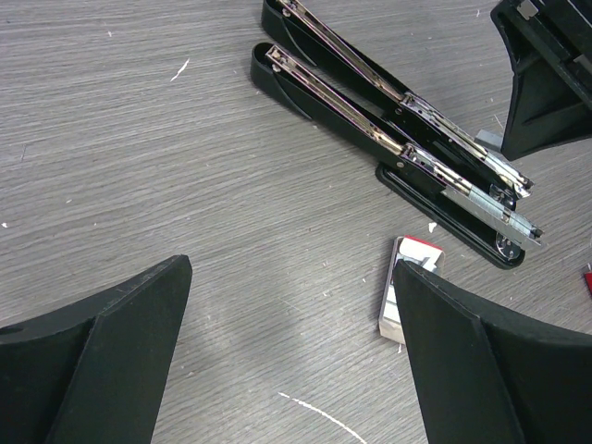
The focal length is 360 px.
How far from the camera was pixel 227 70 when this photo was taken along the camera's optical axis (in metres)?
0.289

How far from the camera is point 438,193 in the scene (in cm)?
30.2

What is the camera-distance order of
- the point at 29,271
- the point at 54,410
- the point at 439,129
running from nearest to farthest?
1. the point at 54,410
2. the point at 29,271
3. the point at 439,129

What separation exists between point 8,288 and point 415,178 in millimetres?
288

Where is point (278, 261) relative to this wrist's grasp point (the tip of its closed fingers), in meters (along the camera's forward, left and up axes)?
(0.113, 0.010, -0.010)

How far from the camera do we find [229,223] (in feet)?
0.848

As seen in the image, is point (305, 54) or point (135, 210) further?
point (305, 54)

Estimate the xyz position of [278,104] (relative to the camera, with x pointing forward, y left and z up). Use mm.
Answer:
(295, 14, 97)

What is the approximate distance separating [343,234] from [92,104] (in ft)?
0.666

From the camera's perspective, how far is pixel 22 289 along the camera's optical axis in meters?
0.211

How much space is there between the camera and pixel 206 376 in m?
0.229

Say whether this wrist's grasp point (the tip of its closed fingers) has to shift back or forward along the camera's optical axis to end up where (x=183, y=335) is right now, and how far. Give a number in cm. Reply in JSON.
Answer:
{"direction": "forward", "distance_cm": 8.1}

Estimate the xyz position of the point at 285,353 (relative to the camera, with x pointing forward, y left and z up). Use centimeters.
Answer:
(24.7, 0.8, -8.9)

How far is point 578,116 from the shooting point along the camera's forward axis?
0.225 meters

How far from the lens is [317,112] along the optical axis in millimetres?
285

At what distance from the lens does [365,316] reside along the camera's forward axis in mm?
271

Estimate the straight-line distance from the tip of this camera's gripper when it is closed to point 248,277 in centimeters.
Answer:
11.0

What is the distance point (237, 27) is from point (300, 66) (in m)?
0.075

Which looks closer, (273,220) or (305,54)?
(273,220)

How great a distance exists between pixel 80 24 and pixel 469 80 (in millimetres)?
355

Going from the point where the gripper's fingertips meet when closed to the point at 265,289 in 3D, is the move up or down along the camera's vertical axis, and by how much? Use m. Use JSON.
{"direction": "down", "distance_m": 0.029}

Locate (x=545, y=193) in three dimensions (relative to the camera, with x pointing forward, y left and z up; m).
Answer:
(0.364, -0.253, 0.030)

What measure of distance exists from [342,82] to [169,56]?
14.3 cm

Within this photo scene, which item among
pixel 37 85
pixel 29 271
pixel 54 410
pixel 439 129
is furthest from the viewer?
pixel 439 129

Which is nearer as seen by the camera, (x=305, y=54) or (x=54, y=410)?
(x=54, y=410)

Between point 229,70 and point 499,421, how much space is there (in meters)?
0.287

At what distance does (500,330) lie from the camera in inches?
2.97
